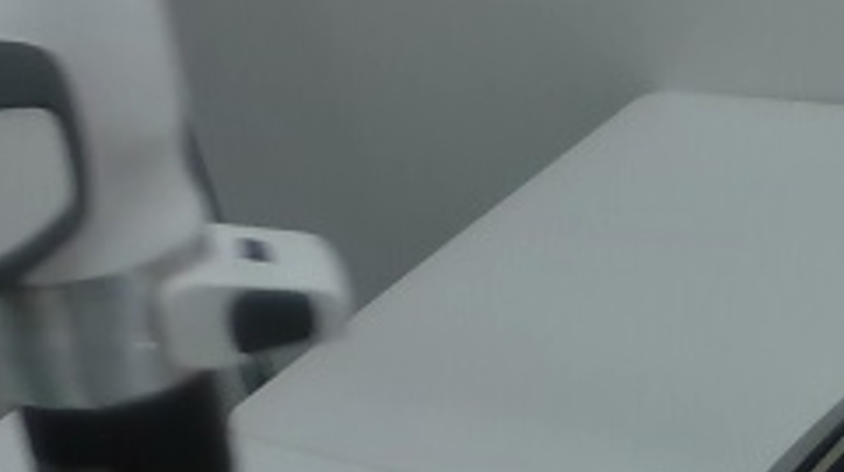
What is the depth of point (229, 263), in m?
0.759
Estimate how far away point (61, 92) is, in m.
0.686
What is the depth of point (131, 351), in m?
0.745
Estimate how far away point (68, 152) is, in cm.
68.5
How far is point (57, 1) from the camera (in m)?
0.688
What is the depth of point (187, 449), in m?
0.779
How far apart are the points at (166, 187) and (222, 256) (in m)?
0.034
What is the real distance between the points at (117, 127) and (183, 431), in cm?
11.9
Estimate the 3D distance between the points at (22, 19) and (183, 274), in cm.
10.7
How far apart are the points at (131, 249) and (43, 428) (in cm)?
7.9
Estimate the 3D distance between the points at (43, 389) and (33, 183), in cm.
9.8
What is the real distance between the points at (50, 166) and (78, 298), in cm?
6.4
